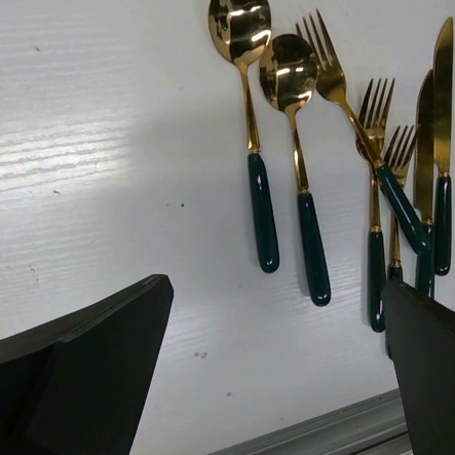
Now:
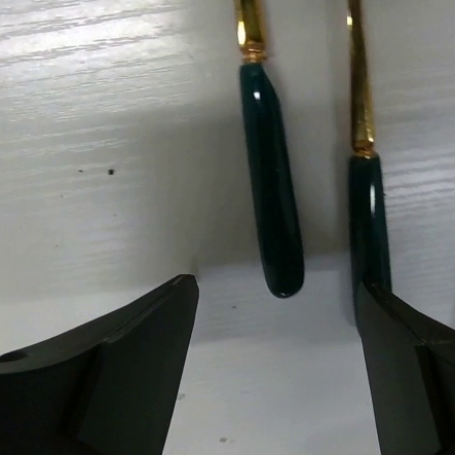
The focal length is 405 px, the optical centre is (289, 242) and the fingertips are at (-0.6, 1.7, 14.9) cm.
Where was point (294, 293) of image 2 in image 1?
[274, 271]
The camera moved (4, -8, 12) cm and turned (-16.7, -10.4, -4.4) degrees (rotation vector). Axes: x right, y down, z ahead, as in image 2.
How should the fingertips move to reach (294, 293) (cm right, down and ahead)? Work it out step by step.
Same point in image 1: (274, 271)
Lens distortion: small
Corrected for the turn = (274, 271) rotated by (16.7, 10.4, 4.4) degrees = (351, 153)
Shift in y = 153 - 293 = -140 px
Pixels from centre = 153 - 242 = -89 px
Depth = (focal length × move down - pixels from centre × move ahead) / shift = (405 × (-8) - (-89) × 12) / (-140) = (-3240 - (-1068)) / (-140) = -2172 / (-140) = 15.5 cm
Right of the camera = (x - centre x) × depth / focal length = (294 - 289) × 15.5 / 405 = 0.2 cm
Down from the camera = (y - centre y) × depth / focal length = (293 - 242) × 15.5 / 405 = 2.0 cm
Offset = (right, down, depth) - fingertips = (0.2, 2.0, 15.5) - (-0.6, 1.7, 14.9) = (0.8, 0.3, 0.6) cm
Between the fingers? yes
